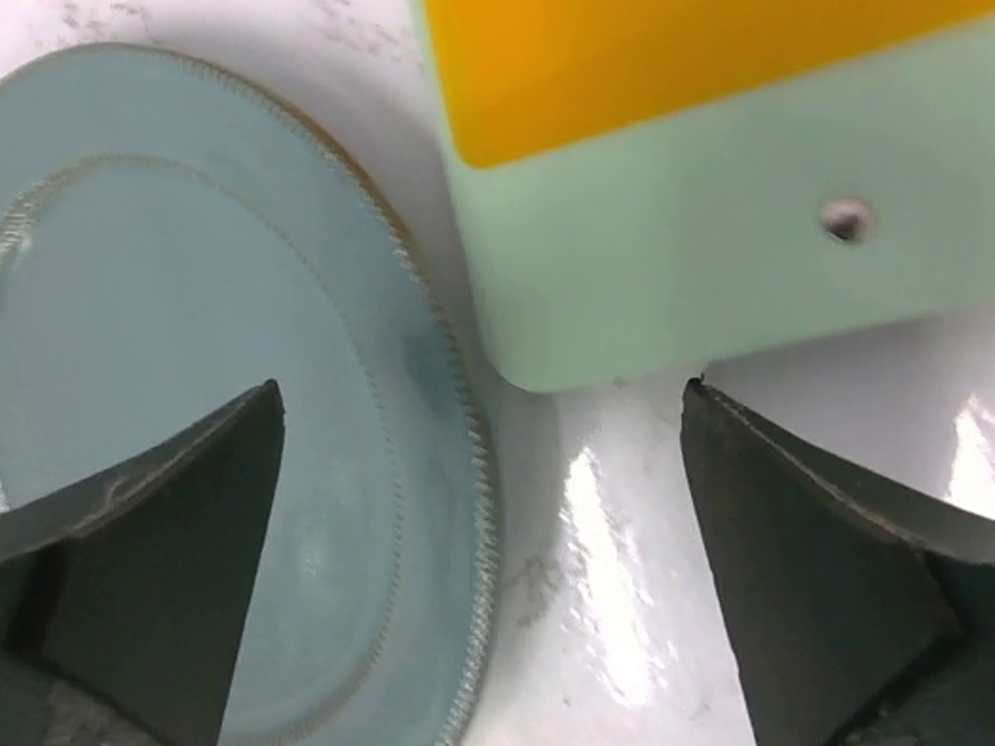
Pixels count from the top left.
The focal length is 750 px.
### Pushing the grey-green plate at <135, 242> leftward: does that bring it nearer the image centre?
no

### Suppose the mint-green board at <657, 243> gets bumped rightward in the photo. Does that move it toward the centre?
no

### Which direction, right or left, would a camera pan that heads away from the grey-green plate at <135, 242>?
right

